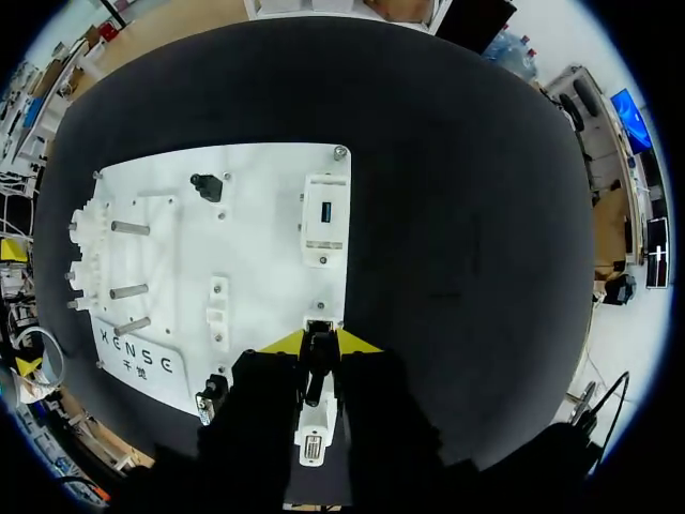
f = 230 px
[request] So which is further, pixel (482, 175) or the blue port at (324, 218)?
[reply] pixel (482, 175)
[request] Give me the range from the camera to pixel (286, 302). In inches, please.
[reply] 6.1 in
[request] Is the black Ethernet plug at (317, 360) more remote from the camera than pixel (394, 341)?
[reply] nope
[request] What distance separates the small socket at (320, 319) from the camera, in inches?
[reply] 5.6 in
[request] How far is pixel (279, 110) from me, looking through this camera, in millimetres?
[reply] 166 mm
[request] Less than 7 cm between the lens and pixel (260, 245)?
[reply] nope
